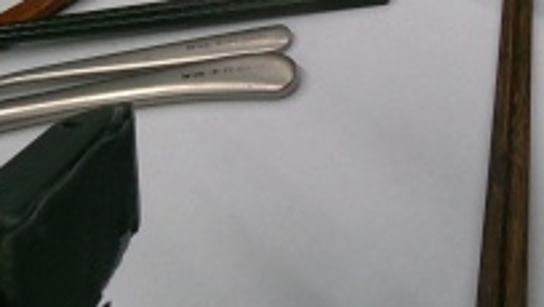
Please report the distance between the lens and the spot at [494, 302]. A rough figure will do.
~14 centimeters.

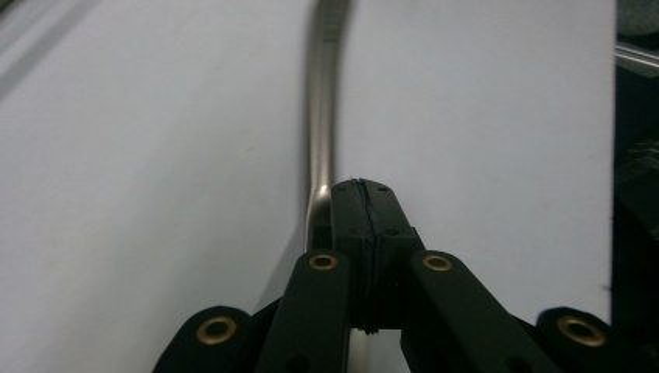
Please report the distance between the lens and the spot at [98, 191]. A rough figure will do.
~12 centimeters.

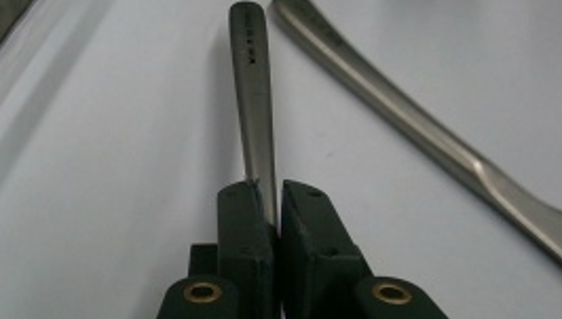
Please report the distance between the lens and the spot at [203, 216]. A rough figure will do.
~14 centimeters.

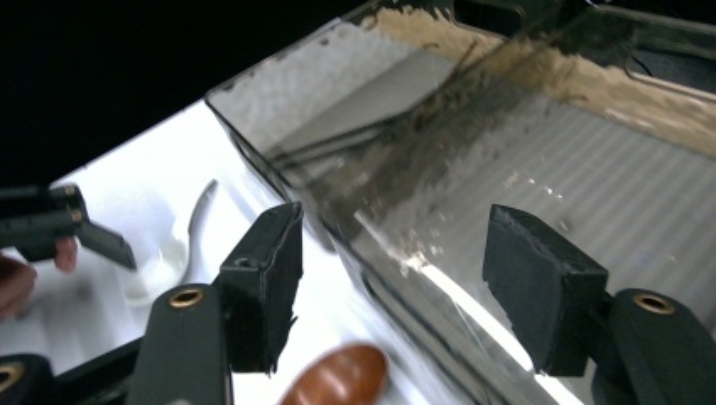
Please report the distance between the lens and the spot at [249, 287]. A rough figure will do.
~7 centimeters.

